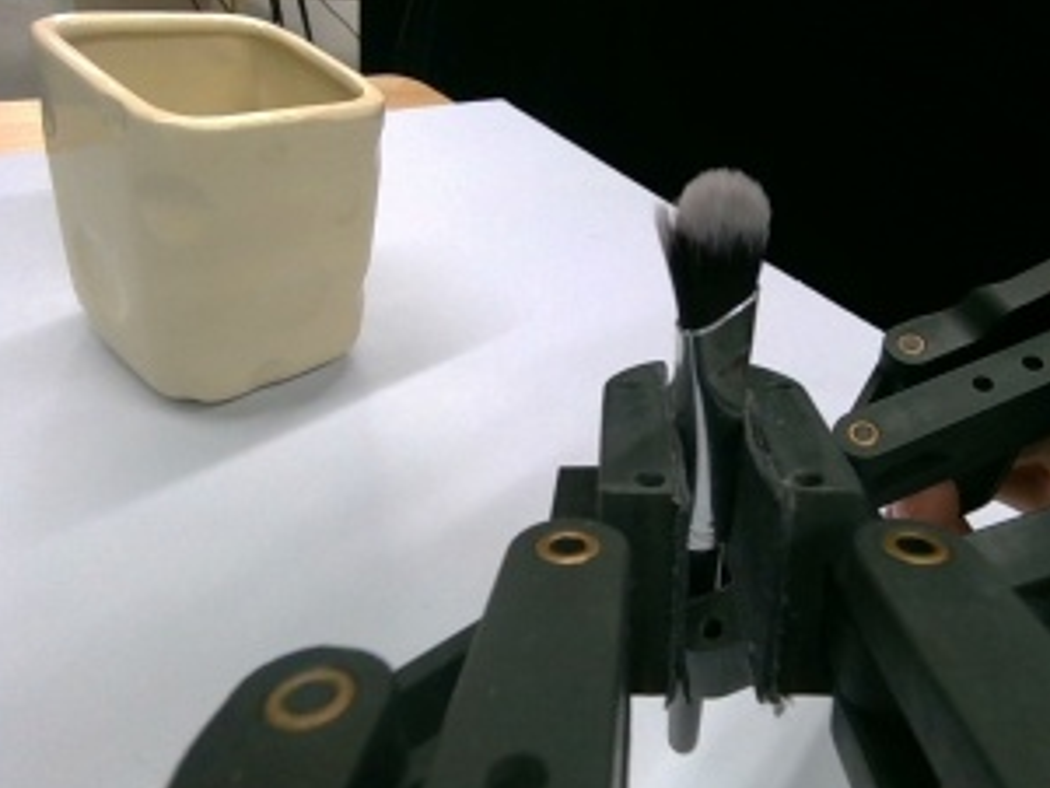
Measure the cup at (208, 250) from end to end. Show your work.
True size ≈ 13.3 cm
Edges: (208, 15), (208, 401)
Apparent size = 401 - 15 = 386 px
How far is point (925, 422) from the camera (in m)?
0.134
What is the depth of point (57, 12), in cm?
181.7
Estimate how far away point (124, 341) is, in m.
0.252
